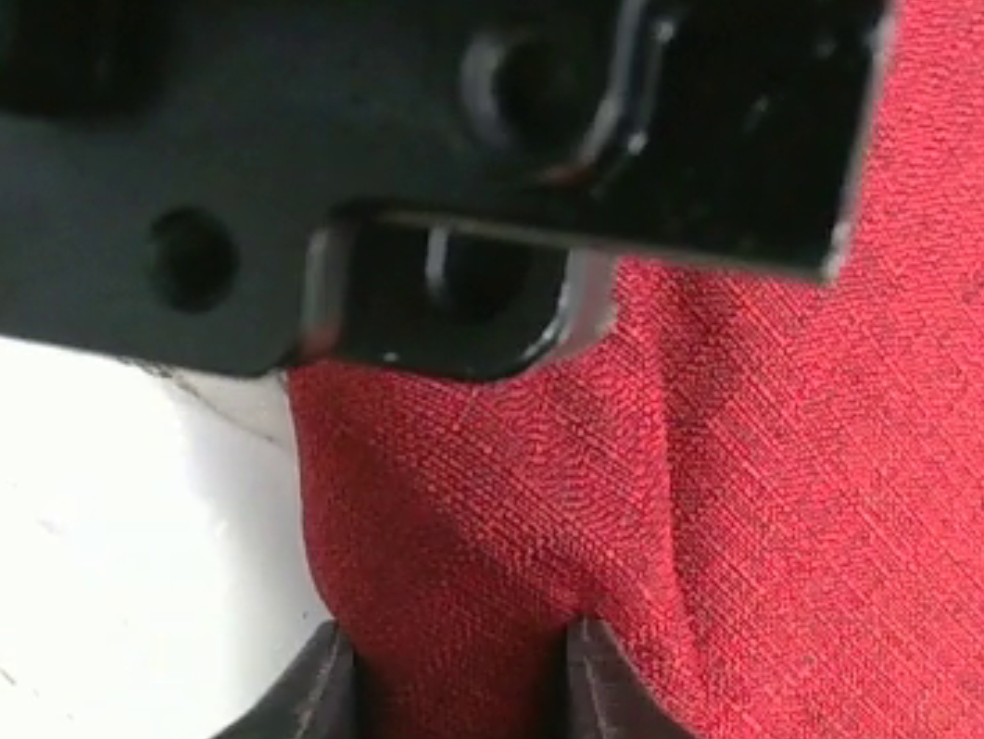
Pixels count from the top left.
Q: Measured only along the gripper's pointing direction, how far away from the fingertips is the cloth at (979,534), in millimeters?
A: Roughly 25 millimeters ahead of the tips.
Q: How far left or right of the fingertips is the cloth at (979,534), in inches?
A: Probably 3.1 inches right.
